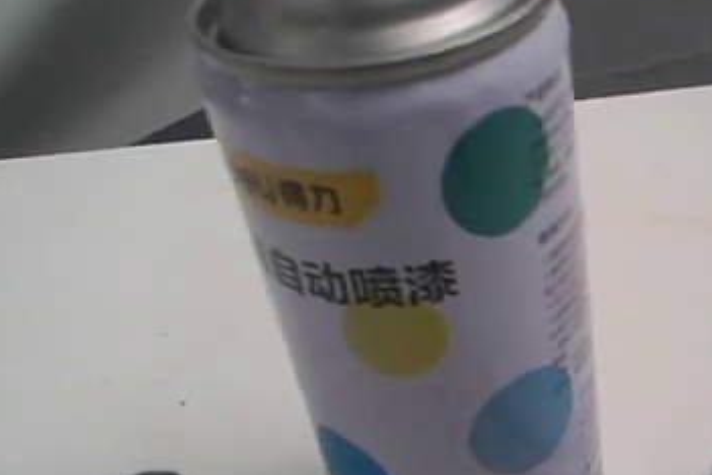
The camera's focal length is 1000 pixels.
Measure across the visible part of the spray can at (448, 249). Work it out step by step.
Actual size ≈ 5.4 cm
Opposite edges: (260, 264), (582, 239)
Size in pixels = √((582 − 260)² + (264 − 239)²) = 323 px
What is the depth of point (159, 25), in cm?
62.0
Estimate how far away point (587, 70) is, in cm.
68.0
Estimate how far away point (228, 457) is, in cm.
26.3
